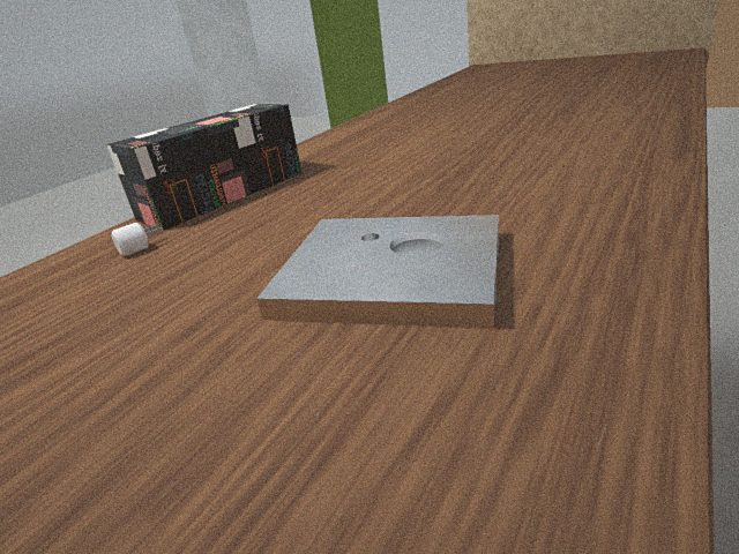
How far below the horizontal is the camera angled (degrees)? 29
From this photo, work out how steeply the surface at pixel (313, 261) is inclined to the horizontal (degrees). 0
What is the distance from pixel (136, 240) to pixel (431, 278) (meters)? 0.309
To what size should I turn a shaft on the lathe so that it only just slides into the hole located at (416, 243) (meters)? 0.042
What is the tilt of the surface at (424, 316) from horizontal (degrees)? 90
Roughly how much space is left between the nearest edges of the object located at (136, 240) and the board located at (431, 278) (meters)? 0.171
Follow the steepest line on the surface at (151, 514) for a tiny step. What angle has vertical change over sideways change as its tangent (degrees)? 0
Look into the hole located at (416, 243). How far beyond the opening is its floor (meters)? 0.006
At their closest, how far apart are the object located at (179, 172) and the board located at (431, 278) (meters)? 0.185
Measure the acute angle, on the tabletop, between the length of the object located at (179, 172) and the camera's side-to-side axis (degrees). 49
